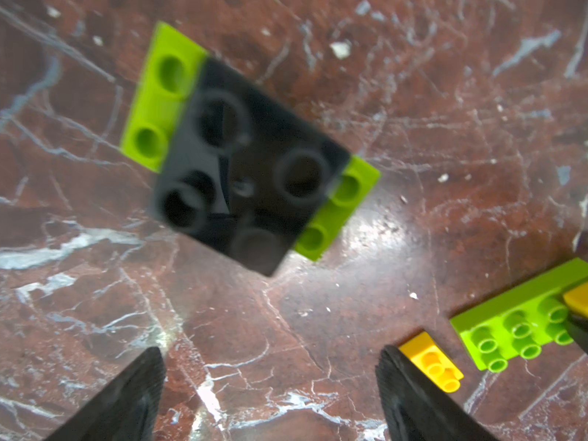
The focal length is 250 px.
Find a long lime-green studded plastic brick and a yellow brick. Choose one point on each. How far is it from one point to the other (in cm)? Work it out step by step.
Long lime-green studded plastic brick: at (505, 329), depth ≈ 12.5 cm
Yellow brick: at (422, 351), depth ≈ 13.3 cm
Difference across the image ≈ 4.0 cm
Depth difference = 13.3 - 12.5 = 0.8 cm
Straight-line distance = sqrt(difference across the image^2 + depth difference^2) = sqrt(4.0^2 + 0.8^2) = 4.1 cm
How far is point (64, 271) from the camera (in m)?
0.128
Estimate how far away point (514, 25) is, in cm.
8.6
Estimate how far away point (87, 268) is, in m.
0.127
